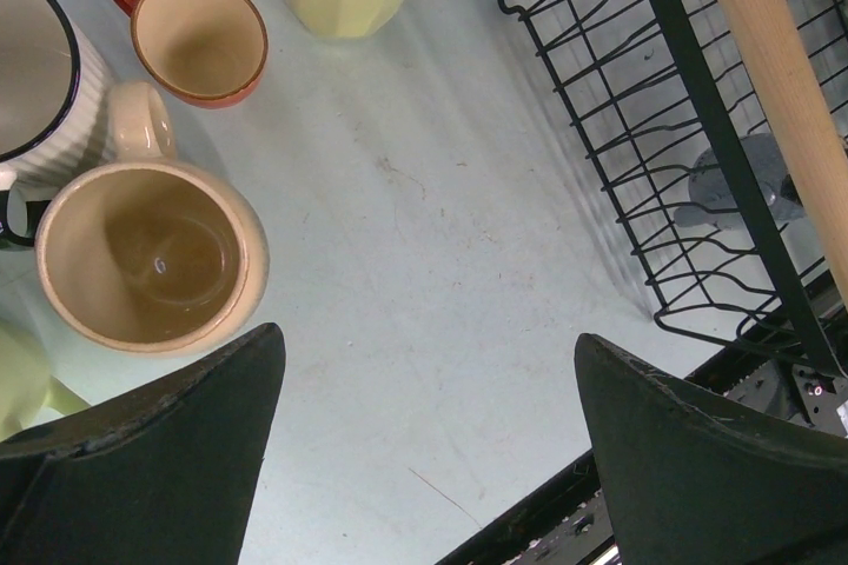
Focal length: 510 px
Query: Is the tan mug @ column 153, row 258 hovering to the left of the claw?
Result: yes
Query: The location of the small orange-red cup @ column 199, row 38: how do I move the tan mug @ column 153, row 258 there, using the camera's left/right, up/down and forward/back?
Result: 2.9 cm to the right, 12.8 cm up, 0.5 cm back
